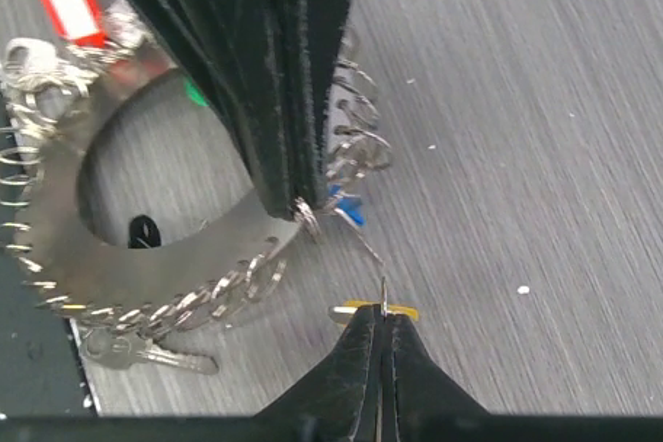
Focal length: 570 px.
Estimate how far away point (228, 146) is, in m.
0.252
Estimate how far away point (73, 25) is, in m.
0.239
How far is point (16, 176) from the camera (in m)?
0.233
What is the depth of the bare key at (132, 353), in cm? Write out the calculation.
Real size: about 5.3 cm
Edges: (80, 346), (216, 365)
Size in pixels = sqrt((216 - 80)^2 + (365 - 346)^2) = 137 px
Distance from the camera = focal length * real size / size in pixels = 570 * 5.3 / 137 = 22.1 cm
